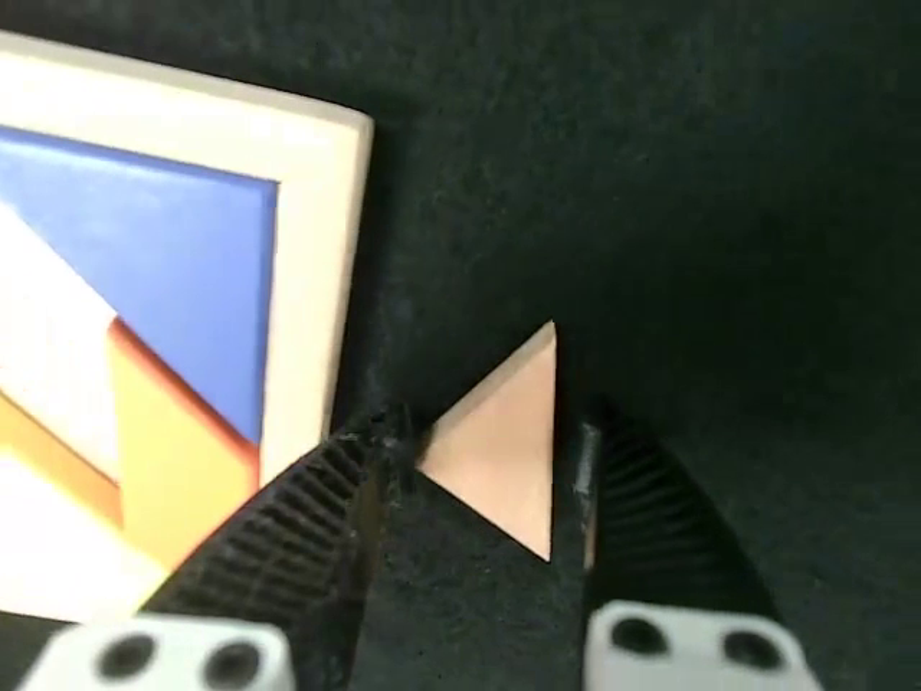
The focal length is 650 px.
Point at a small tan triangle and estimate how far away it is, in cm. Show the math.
Position in the image: (491, 452)
Endpoints: (433, 437), (551, 441)
Size in the image = √((551 − 433)² + (441 − 437)²) = 118 px
True size ≈ 2.0 cm
Distance = focal length × true size / size in the image = 650 × 2.0 / 118 = 11.0 cm
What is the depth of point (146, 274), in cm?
9.4
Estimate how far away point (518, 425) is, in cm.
11.1
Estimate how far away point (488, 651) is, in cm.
15.3
